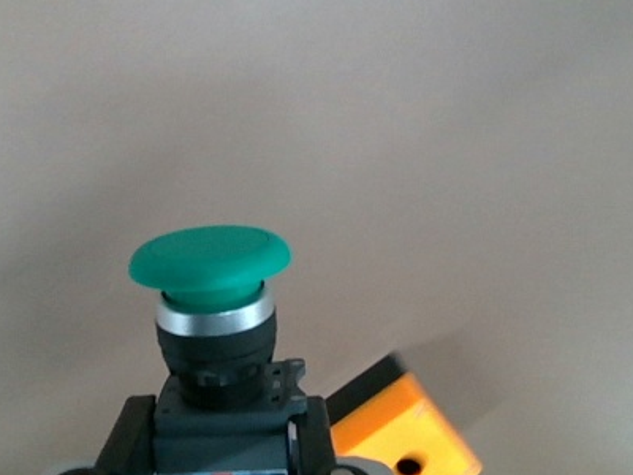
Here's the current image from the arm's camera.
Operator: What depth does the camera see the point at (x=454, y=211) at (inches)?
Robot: I'd say 16.9 in.
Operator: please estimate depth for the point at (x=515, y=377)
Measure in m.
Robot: The depth is 0.486 m.
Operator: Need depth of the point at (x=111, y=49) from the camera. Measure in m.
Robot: The camera is 0.349 m from the point at (x=111, y=49).
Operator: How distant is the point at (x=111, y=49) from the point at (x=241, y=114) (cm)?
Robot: roughly 8.7 cm
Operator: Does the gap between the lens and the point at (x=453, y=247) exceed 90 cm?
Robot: no
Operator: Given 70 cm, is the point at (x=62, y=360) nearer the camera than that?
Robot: yes
